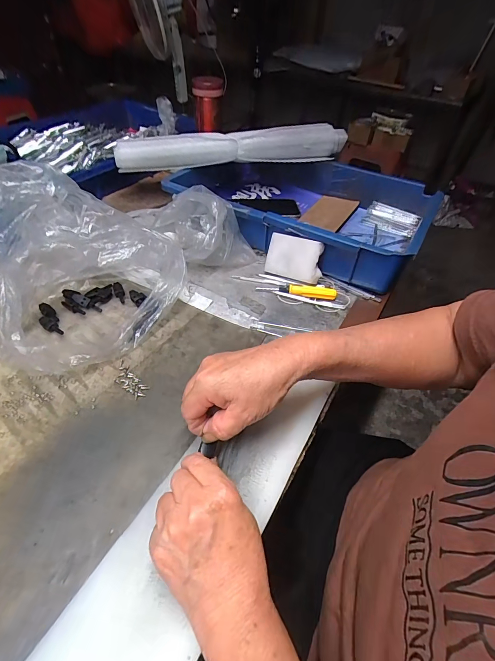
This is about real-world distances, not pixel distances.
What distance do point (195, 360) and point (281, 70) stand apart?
1743 mm

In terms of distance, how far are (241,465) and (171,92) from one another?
7.861 feet

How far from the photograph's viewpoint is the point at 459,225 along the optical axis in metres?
1.776

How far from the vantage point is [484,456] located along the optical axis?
0.200 meters

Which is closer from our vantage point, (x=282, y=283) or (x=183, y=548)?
(x=183, y=548)

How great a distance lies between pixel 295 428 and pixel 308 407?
2.9 cm

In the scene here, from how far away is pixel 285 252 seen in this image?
1.651 feet

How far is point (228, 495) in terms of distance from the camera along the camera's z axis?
0.769 ft

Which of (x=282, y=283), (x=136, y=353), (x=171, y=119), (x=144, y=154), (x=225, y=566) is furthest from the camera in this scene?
(x=171, y=119)

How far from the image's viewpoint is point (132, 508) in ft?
0.935

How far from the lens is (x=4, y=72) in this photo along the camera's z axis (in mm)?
1431

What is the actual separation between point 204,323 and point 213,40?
5.957 feet

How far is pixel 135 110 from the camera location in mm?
851

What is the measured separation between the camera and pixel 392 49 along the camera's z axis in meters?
1.349

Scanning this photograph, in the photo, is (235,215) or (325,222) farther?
(325,222)

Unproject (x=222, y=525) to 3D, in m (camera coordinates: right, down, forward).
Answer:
(-0.017, 0.131, 0.225)

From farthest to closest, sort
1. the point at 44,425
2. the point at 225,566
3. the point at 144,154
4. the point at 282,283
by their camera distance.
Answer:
the point at 144,154
the point at 282,283
the point at 44,425
the point at 225,566

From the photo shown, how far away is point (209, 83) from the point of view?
1.979 feet

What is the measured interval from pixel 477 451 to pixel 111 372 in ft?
1.144

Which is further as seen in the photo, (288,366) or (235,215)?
(235,215)

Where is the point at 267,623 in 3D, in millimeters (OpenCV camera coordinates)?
(12, 180, 205)

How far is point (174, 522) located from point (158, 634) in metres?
0.078

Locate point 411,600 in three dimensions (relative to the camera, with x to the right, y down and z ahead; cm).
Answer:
(9.6, 15.7, 19.4)
